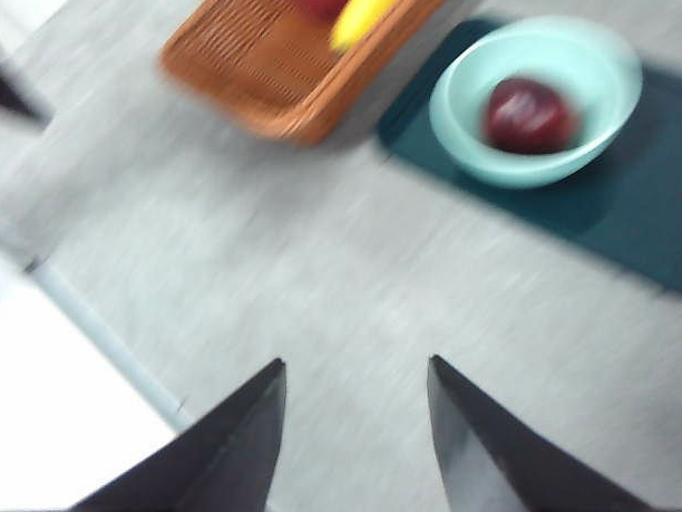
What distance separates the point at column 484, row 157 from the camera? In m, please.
0.317 meters
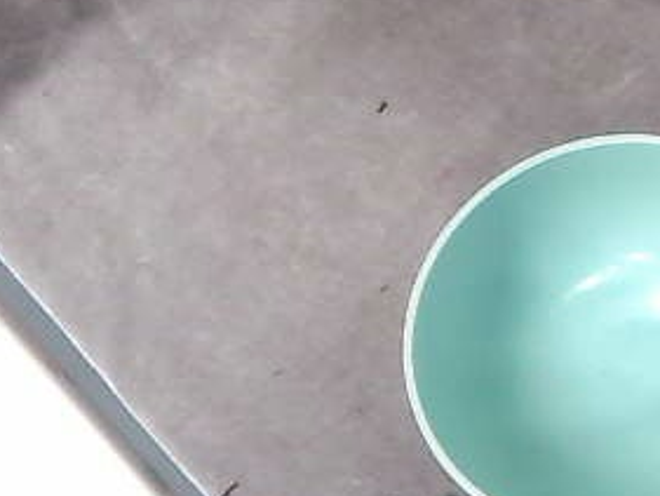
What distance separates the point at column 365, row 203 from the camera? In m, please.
0.406 meters
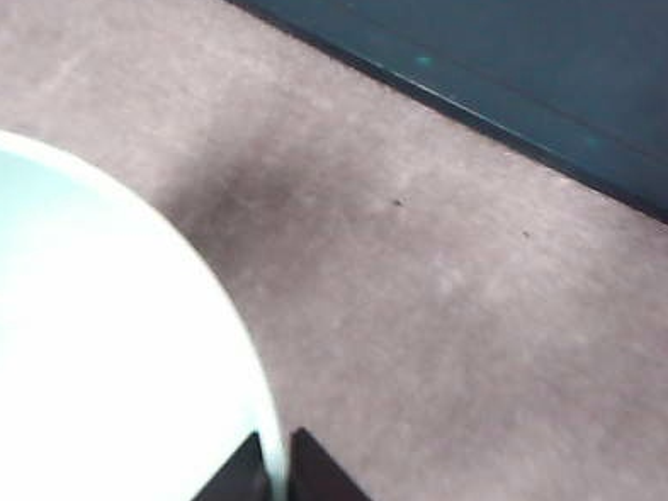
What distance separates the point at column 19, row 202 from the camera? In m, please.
0.135 meters
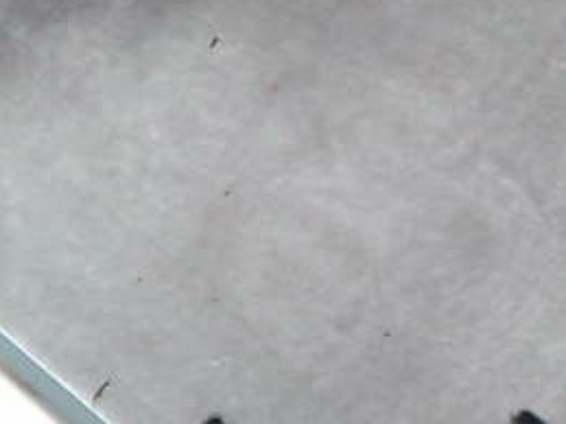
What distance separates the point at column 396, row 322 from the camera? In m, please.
0.348 meters
